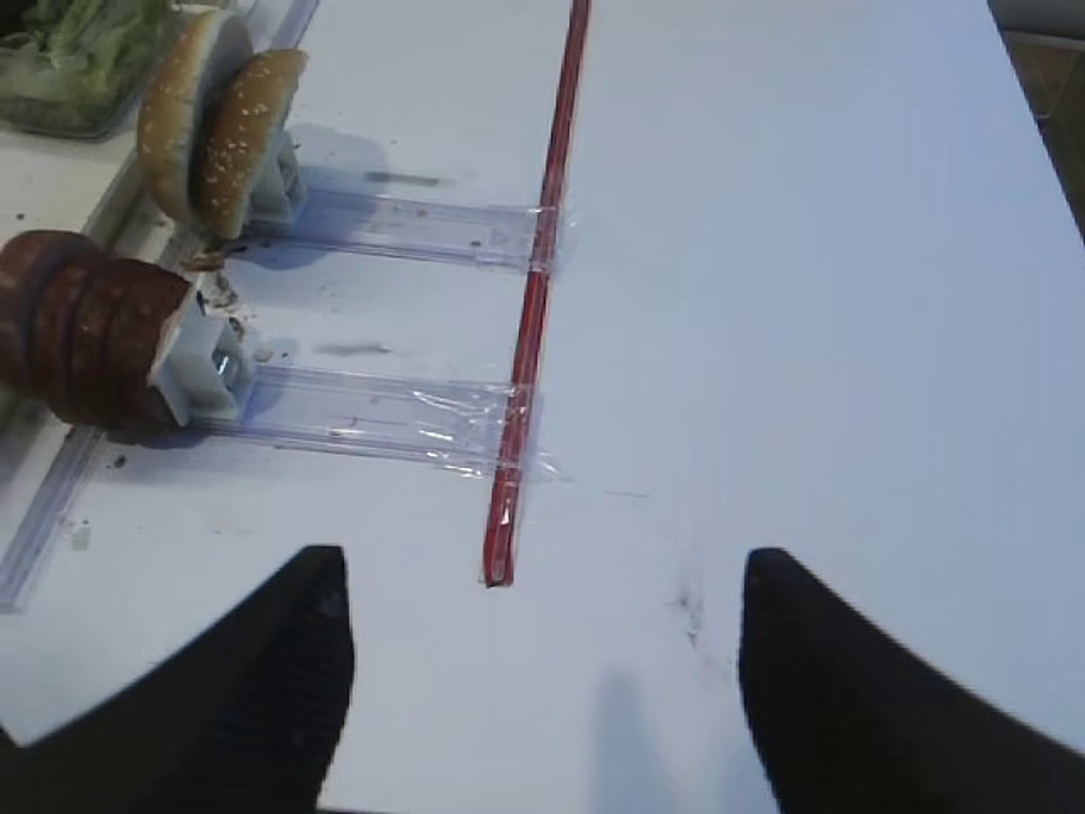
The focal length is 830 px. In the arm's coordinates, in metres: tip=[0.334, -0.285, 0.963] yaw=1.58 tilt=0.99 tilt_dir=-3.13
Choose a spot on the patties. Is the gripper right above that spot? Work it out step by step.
Patties: at (85, 331)
Going straight down, the gripper lands at: (538, 802)
Gap right in the picture ≈ -0.155 m
Gap up in the picture ≈ 0.132 m
Picture right, in the arm's axes = (cos(yaw), sin(yaw)) = (cos(1.58), sin(1.58)) = (-0.009, 1.000)
Picture up, in the arm's axes = (-sin(yaw), cos(yaw)) = (-1.000, -0.009)
Move = gap right × picture right + gap up × picture up = -0.155 × (-0.009, 1.000) + 0.132 × (-1.000, -0.009) = (-0.131, -0.156) m
Goal = tip + move = (0.334, -0.285) + (-0.131, -0.156) = (0.203, -0.441) m
Length of the move = √((-0.131)² + (-0.156)²) = 0.204 m
Lined up (within 0.02 m)? 0.204 ≥ 0.02, so no
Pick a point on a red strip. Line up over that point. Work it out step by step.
Red strip: at (534, 289)
Going straight down, the gripper lands at: (538, 802)
Gap right in the picture ≈ -0.004 m
Gap up in the picture ≈ 0.211 m
Picture right, in the arm's axes = (cos(yaw), sin(yaw)) = (cos(1.58), sin(1.58)) = (-0.009, 1.000)
Picture up, in the arm's axes = (-sin(yaw), cos(yaw)) = (-1.000, -0.009)
Move = gap right × picture right + gap up × picture up = -0.004 × (-0.009, 1.000) + 0.211 × (-1.000, -0.009) = (-0.211, -0.006) m
Goal = tip + move = (0.334, -0.285) + (-0.211, -0.006) = (0.123, -0.291) m
Length of the move = √((-0.211)² + (-0.006)²) = 0.211 m
Already lined up (within 0.02 m)? 0.211 ≥ 0.02, so no
